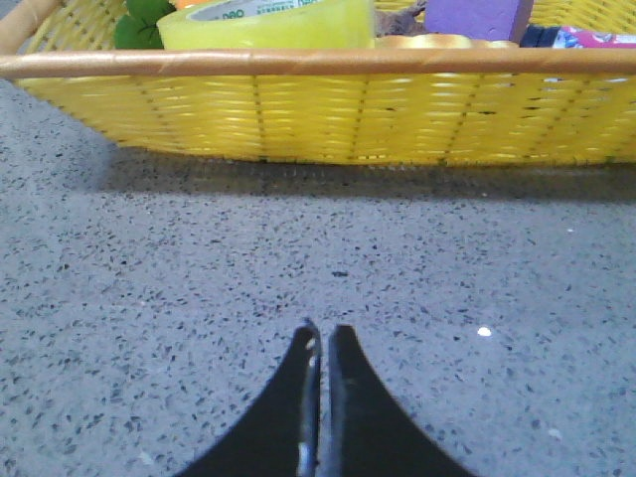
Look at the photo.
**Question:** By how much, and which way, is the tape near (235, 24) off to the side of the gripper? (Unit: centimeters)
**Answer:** left: 3.8

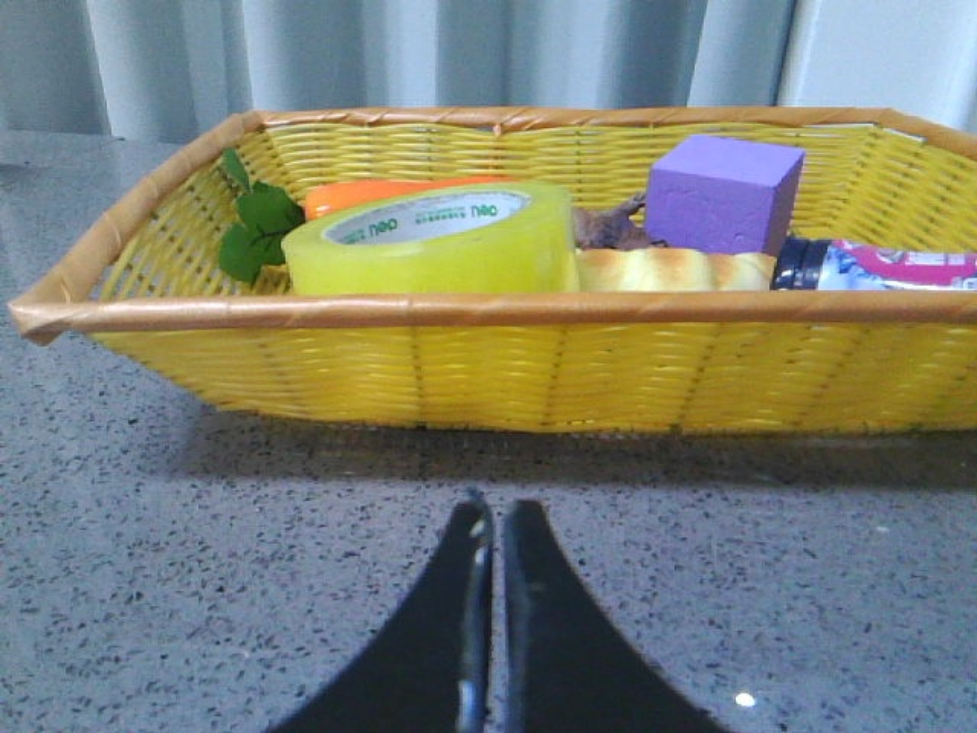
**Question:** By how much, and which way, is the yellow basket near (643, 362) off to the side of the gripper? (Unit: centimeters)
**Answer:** right: 4.7

